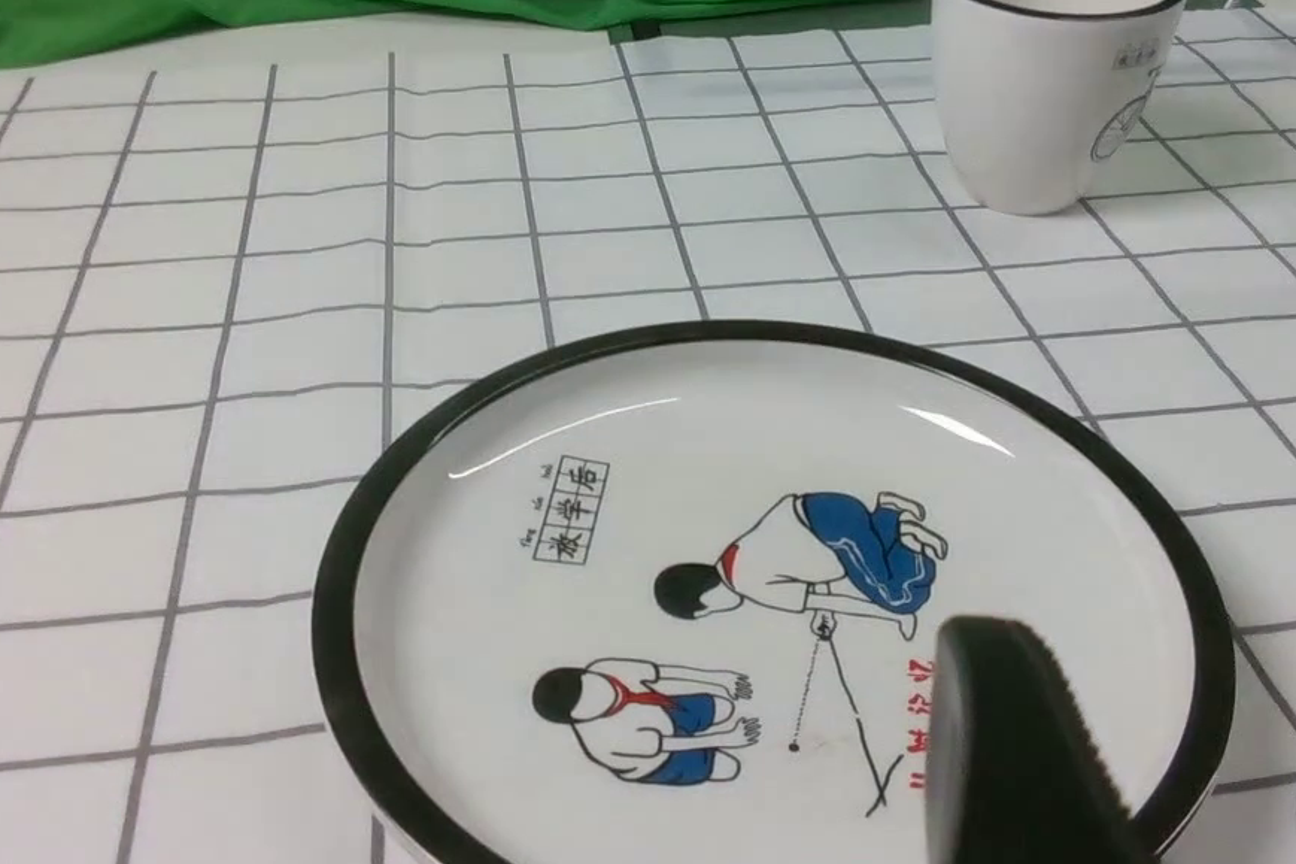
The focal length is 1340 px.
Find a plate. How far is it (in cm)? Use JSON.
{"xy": [661, 546], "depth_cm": 32.1}
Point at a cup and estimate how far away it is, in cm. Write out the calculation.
Position in the image: (1046, 102)
Edges: (934, 76), (1156, 76)
Size in pixels = 1156 − 934 = 222 px
Actual size ≈ 6.9 cm
Distance = focal length × actual size ÷ size in pixels = 1340 × 6.9 ÷ 222 = 41.6 cm
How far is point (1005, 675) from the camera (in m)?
0.103
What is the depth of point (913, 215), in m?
0.469
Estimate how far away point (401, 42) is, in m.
0.590
